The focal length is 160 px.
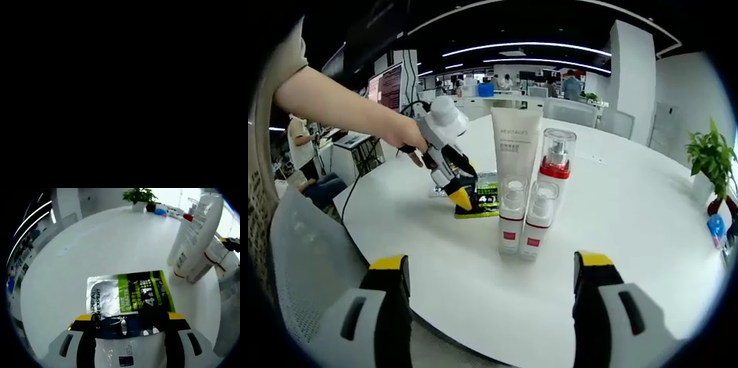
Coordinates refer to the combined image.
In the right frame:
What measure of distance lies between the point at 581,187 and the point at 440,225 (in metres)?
0.326

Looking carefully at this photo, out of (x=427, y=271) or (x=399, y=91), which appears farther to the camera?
(x=399, y=91)

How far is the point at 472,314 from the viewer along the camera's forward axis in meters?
0.146

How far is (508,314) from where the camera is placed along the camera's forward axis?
0.145 m

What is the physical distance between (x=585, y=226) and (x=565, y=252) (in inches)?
2.90

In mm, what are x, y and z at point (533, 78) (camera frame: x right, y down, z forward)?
(1262, -3160, 3981)

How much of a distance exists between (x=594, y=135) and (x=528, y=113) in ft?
2.549

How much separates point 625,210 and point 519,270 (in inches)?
11.06

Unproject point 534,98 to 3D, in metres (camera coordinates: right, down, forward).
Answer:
(0.783, -1.546, 2.532)

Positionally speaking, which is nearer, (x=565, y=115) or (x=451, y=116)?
(x=451, y=116)

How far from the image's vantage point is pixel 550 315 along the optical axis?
0.137m

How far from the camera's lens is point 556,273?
18.6 centimetres

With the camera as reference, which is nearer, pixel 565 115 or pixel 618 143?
pixel 618 143

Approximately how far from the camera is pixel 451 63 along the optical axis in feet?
14.486

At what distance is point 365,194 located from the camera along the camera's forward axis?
1.132 feet

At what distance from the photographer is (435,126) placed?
236 millimetres

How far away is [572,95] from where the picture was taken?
3.003 m
